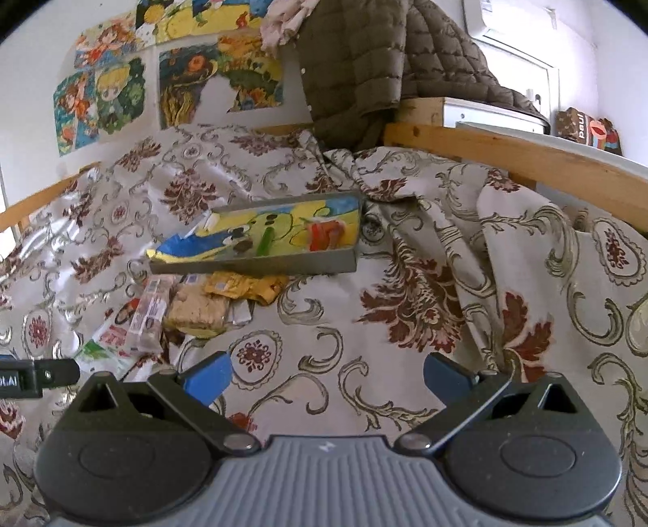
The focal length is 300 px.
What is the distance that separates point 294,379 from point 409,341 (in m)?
0.12

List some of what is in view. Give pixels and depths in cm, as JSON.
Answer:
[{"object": "gold wrapper", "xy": [247, 288], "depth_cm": 38.1}, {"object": "quilted jacket", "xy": [365, 69], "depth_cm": 65.3}, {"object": "green stick", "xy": [266, 241], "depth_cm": 49.3}, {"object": "tray", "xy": [259, 266], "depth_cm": 41.4}, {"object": "wooden rail", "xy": [506, 152], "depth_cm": 37.8}]

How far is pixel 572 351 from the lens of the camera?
0.608 feet

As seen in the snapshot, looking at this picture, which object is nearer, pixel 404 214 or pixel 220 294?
pixel 220 294

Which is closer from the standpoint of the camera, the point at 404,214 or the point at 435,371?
the point at 435,371

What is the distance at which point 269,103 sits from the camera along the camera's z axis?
1.09 m

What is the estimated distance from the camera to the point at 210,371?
104mm

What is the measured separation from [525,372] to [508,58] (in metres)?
1.92

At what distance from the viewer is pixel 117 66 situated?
79.1cm

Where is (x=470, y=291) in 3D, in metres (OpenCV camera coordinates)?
(0.147, 0.010, 0.286)

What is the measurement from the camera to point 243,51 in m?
0.94

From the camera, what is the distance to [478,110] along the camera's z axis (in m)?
0.56

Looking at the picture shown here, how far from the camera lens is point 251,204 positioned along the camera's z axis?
0.65 m

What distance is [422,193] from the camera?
1.224 ft

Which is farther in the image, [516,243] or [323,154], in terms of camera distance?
[323,154]

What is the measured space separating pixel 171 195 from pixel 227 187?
0.493 ft

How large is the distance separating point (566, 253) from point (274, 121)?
1220 millimetres

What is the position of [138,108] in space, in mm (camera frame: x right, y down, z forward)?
(-802, -734, 927)
